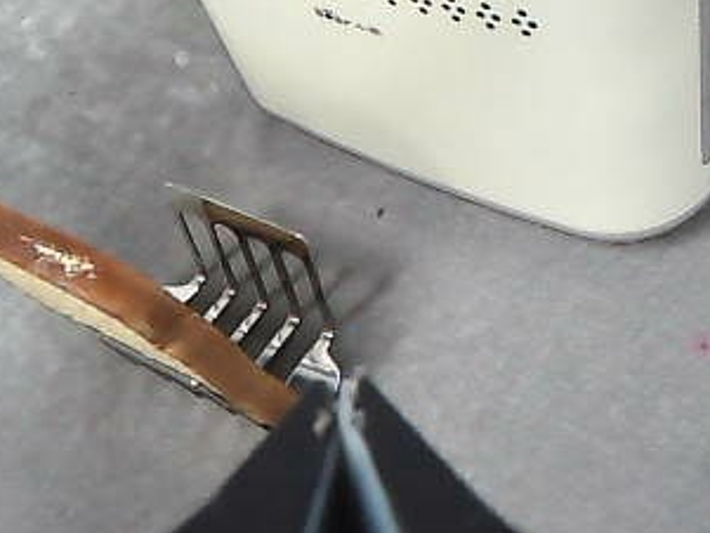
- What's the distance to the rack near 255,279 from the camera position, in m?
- 0.50 m
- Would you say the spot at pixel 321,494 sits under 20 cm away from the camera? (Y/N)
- Y
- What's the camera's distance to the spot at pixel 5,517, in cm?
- 48 cm
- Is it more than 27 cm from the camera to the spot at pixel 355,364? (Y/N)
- Y
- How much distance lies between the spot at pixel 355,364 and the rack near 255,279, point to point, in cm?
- 6 cm
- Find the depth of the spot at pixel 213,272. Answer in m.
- 0.52 m
